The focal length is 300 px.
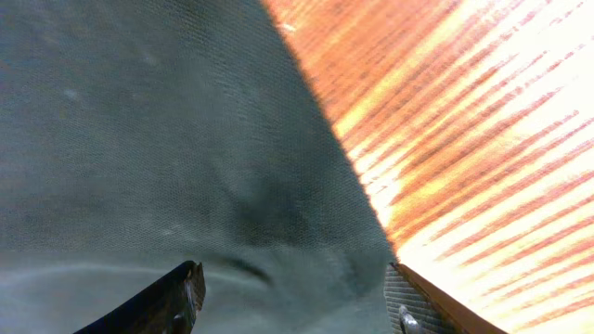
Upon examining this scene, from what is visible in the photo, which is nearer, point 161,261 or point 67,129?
point 67,129

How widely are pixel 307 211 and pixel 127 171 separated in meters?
0.064

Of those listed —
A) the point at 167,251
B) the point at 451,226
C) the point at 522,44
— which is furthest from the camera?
the point at 167,251

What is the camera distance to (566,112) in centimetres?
7.4

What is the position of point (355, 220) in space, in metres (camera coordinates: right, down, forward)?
(0.020, 0.018, 0.099)

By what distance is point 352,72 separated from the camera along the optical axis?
7.7 centimetres

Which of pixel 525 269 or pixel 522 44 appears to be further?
pixel 525 269

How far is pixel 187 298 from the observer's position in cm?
8.5

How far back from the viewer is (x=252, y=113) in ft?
0.286

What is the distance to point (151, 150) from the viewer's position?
0.323ft

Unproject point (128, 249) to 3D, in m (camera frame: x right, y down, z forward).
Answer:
(-0.067, 0.034, 0.121)

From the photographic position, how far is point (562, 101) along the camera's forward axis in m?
0.073

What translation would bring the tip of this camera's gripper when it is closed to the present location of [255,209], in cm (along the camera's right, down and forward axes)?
(-1.3, -2.0, 0.8)

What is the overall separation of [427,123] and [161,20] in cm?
7.6

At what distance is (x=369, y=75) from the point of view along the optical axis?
0.077 m

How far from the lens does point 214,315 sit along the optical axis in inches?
5.30

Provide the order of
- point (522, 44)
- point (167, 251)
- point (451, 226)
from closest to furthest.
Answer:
point (522, 44)
point (451, 226)
point (167, 251)

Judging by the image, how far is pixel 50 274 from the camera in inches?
5.39

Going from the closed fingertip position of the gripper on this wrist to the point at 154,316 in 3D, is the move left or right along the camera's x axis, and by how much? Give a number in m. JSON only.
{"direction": "left", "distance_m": 0.031}

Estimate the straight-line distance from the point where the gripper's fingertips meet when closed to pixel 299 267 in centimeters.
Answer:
1.8

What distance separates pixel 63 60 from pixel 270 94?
0.063 metres

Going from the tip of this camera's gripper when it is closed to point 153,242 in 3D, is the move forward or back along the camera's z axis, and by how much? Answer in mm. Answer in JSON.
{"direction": "forward", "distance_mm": 23}

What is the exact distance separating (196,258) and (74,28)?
0.085m

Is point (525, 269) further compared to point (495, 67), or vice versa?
point (525, 269)

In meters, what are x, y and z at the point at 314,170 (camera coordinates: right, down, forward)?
(0.006, 0.001, 0.093)

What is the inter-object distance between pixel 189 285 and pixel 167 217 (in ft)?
0.107
